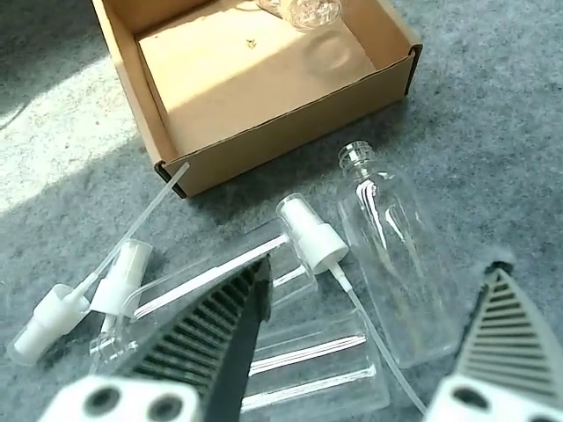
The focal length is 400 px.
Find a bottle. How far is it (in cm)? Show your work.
Pixel: (391, 236)
Endpoints: (355, 142), (438, 355)
Span in the image = sqrt((438 - 355)^2 + (355 - 142)^2) = 229 px
Actual span ≈ 12.3 cm
Distance from the camera = focal length * actual span / span in the image = 400 * 12.3 / 229 = 21.5 cm
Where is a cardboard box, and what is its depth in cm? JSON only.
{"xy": [230, 88], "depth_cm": 26.5}
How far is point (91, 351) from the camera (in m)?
0.214
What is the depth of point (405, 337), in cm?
19.4
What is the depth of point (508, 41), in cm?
24.8
